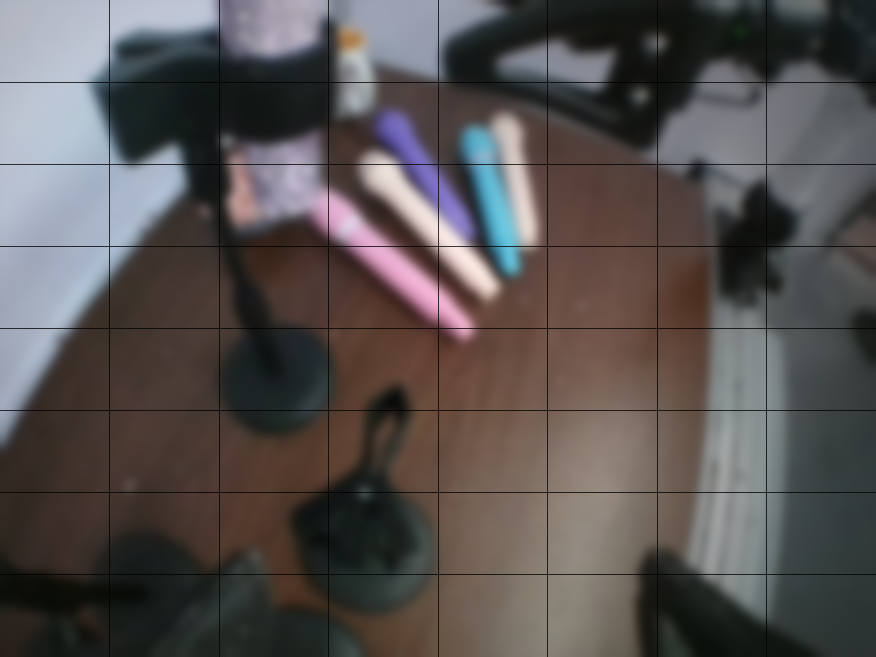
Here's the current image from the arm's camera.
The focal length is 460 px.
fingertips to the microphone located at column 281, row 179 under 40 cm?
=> yes
